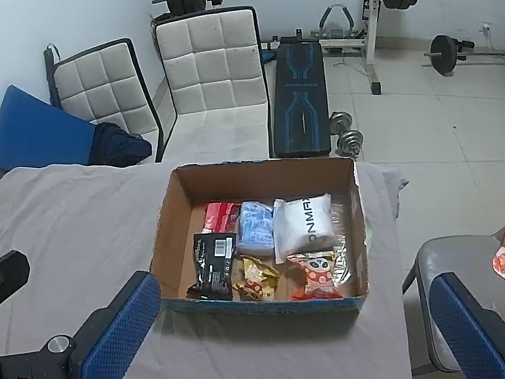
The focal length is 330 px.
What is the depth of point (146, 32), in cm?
177.6
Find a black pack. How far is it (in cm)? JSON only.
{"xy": [215, 261], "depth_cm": 54.2}
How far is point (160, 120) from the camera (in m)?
1.314
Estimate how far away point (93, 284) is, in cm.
54.3
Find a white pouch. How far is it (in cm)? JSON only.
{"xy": [304, 224], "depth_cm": 54.0}
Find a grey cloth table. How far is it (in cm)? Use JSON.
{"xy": [75, 214], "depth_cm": 65.0}
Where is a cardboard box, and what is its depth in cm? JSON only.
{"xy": [175, 224], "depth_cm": 56.5}
